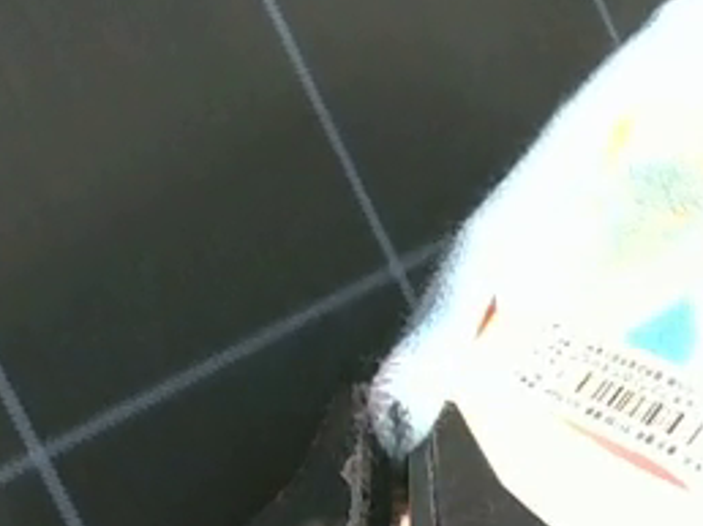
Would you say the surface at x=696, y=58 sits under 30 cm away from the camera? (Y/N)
Y
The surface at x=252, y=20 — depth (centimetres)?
About 28.7 cm from the camera.
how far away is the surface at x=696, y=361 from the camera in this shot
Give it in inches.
I'd estimate 12.9 in.
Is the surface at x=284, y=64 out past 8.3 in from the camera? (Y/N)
Y
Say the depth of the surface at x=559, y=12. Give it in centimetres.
Around 33.2 cm.
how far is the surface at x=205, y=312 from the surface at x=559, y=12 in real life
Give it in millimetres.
Around 150 mm.
